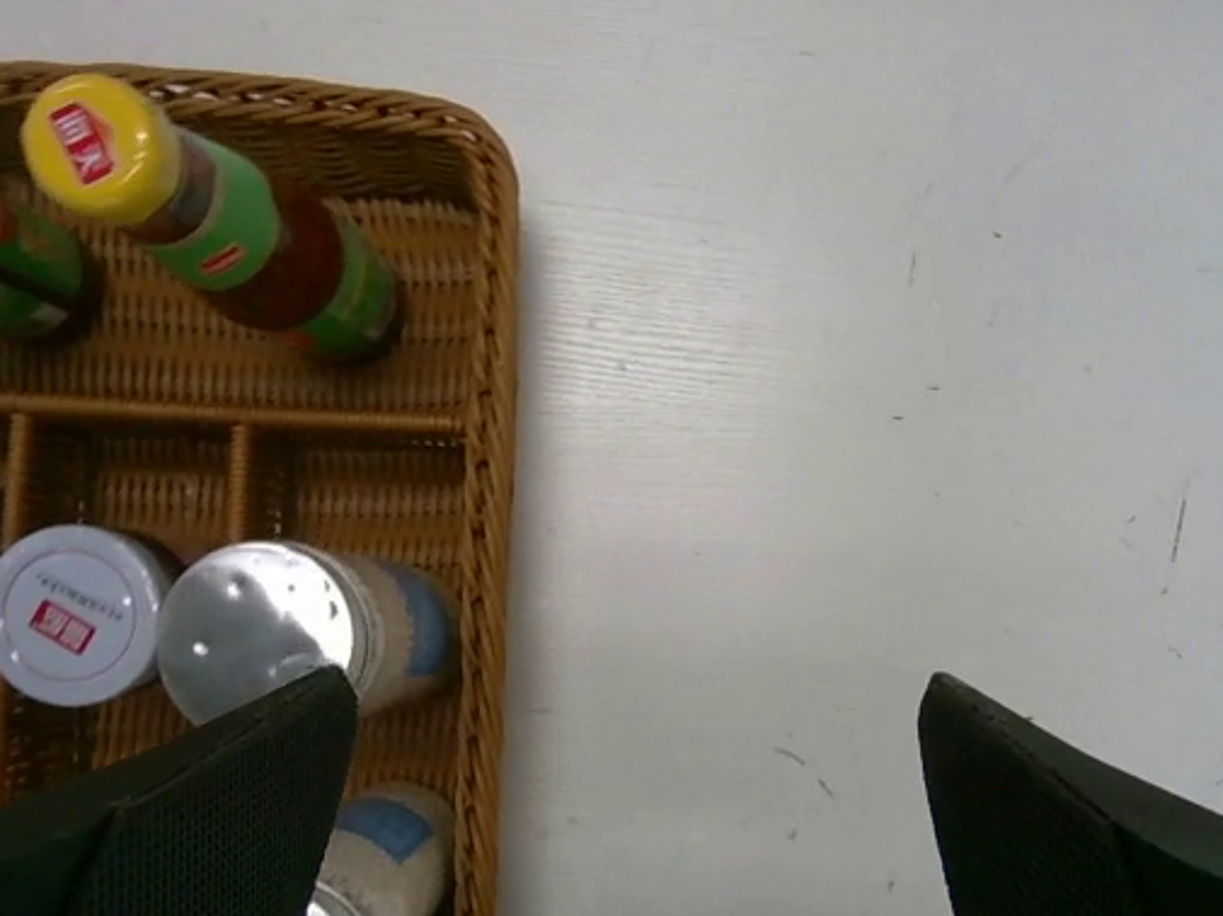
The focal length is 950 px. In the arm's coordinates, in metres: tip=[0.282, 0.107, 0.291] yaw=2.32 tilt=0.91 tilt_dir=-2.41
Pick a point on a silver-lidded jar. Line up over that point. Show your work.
Silver-lidded jar: at (262, 614)
Where the gripper would land: (641, 636)
Error right in the picture: about -0.105 m
Error up in the picture: about 0.010 m
Picture right, in the arm's axes = (cos(yaw), sin(yaw)) = (cos(2.32), sin(2.32)) = (-0.681, 0.732)
Picture up, in the arm's axes = (-sin(yaw), cos(yaw)) = (-0.732, -0.681)
Move = error right * picture right + error up * picture up = -0.105 * (-0.681, 0.732) + 0.010 * (-0.732, -0.681) = (0.064, -0.084) m
Target = tip + move = (0.282, 0.107) + (0.064, -0.084) = (0.346, 0.023) m
Distance to move = sqrt(0.064^2 + (-0.084)^2) = 0.106 m
Lined up already (within 0.02 m)? 0.106 >= 0.02, so no
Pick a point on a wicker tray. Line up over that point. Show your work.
Wicker tray: at (175, 427)
Where the gripper would land: (641, 636)
Error right in the picture: about -0.187 m
Error up in the picture: about 0.082 m
Picture right, in the arm's axes = (cos(yaw), sin(yaw)) = (cos(2.32), sin(2.32)) = (-0.681, 0.732)
Picture up, in the arm's axes = (-sin(yaw), cos(yaw)) = (-0.732, -0.681)
Move = error right * picture right + error up * picture up = -0.187 * (-0.681, 0.732) + 0.082 * (-0.732, -0.681) = (0.067, -0.193) m
Target = tip + move = (0.282, 0.107) + (0.067, -0.193) = (0.349, -0.086) m
Distance to move = sqrt(0.067^2 + (-0.193)^2) = 0.204 m
Lined up already (within 0.02 m)? 0.204 >= 0.02, so no
